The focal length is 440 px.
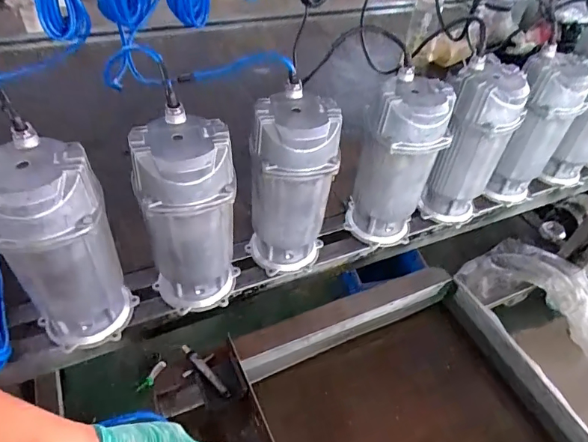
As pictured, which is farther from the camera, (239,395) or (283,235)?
(283,235)

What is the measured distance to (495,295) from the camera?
1.702m

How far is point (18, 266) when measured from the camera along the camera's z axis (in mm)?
563

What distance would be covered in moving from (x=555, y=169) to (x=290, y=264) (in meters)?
0.665

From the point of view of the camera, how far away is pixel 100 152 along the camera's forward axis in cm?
112.6

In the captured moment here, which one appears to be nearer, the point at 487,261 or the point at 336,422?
the point at 336,422

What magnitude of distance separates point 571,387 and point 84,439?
6.146ft

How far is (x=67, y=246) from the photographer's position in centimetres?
52.9

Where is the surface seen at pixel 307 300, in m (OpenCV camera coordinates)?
(0.026, 0.155, 0.864)

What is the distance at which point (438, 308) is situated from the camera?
2.729 feet

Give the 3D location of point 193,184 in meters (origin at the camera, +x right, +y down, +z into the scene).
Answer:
(-0.122, -0.044, 0.538)

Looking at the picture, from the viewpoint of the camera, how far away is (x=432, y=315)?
2.709ft

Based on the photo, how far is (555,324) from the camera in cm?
171.9

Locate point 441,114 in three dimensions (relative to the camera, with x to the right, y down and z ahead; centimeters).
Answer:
(22.2, -16.1, 66.8)

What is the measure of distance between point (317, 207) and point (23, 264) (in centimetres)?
41.1

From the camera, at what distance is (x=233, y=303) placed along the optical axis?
0.786 m

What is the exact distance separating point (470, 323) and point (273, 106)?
51.1 cm

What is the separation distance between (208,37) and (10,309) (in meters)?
1.193

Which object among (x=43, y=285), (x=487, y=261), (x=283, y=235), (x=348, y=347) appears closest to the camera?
(x=43, y=285)

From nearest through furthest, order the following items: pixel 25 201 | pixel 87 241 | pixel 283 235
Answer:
pixel 25 201 → pixel 87 241 → pixel 283 235

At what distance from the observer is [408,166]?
723 millimetres

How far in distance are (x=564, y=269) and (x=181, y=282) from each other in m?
1.478

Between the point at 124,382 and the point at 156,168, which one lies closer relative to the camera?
the point at 156,168
